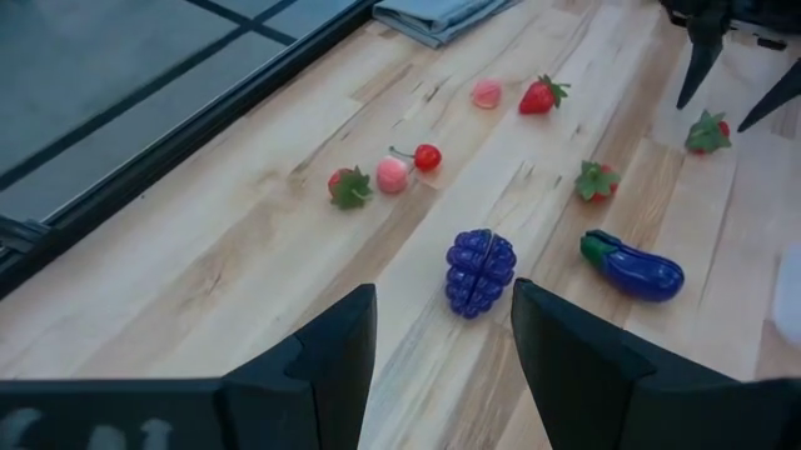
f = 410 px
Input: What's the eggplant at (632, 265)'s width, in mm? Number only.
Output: 33
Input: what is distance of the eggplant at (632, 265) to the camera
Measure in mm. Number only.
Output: 297
